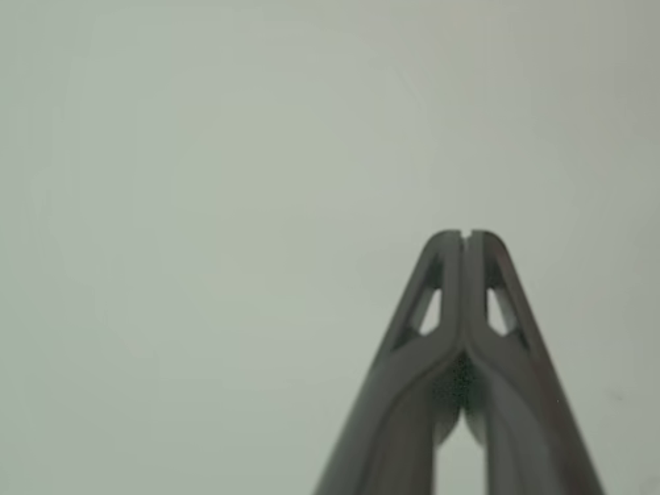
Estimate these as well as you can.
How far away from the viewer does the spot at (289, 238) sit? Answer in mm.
740 mm, roughly.
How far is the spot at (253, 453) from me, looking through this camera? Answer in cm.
92.3 cm.
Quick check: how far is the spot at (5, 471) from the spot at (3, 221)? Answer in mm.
The distance is about 406 mm.
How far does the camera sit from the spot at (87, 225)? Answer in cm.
Looks like 76.6 cm.
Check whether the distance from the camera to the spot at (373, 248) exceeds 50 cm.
Yes.
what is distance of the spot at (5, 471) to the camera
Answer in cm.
It's about 99.2 cm away.
